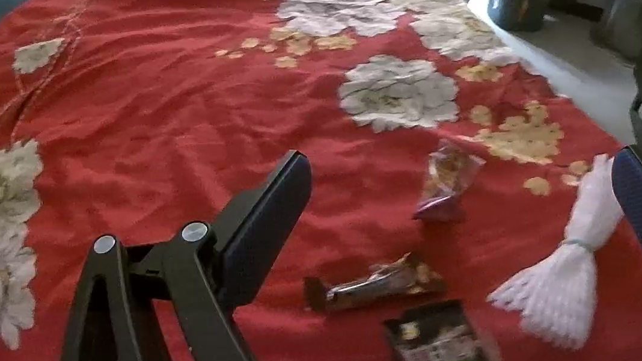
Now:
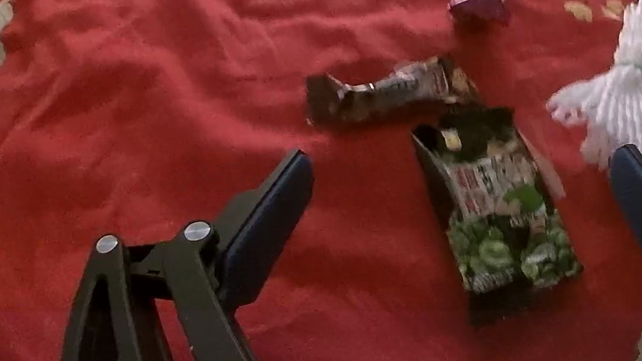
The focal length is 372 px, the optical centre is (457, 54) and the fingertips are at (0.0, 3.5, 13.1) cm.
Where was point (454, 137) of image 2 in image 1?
[413, 329]
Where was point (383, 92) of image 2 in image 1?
[361, 290]
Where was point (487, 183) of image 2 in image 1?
[438, 358]
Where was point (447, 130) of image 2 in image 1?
[408, 324]
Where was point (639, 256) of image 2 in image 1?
out of view
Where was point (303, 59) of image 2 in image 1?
[299, 255]
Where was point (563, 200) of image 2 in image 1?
out of view
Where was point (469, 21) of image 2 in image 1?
[431, 221]
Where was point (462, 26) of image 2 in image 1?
[427, 223]
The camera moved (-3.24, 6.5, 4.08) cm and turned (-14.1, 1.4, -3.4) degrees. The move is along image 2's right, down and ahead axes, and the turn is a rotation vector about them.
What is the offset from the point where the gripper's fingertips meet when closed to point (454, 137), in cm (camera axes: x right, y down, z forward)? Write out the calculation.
In image 1: (413, 329)
Lens distortion: too large to triangulate
Depth ≈ 13.6 cm
Right of the camera = (x − centre x) × depth / focal length = (454 − 457) × 13.6 / 372 = -0.1 cm
Down from the camera = (y − centre y) × depth / focal length = (137 − 54) × 13.6 / 372 = 3.0 cm
Offset = (right, down, depth) − fingertips = (-0.1, 3.0, 13.6) − (0.0, 3.5, 13.1) = (-0.1, -0.5, 0.5) cm
Between the fingers? maybe
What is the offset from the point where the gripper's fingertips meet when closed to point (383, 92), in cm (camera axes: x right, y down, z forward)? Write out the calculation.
In image 1: (361, 290)
Lens distortion: too large to triangulate
Depth ≈ 15.0 cm
Right of the camera = (x − centre x) × depth / focal length = (383 − 457) × 15.0 / 372 = -3.0 cm
Down from the camera = (y − centre y) × depth / focal length = (92 − 54) × 15.0 / 372 = 1.5 cm
Offset = (right, down, depth) − fingertips = (-3.0, 1.5, 15.0) − (0.0, 3.5, 13.1) = (-3.0, -2.0, 1.9) cm
Between the fingers? no
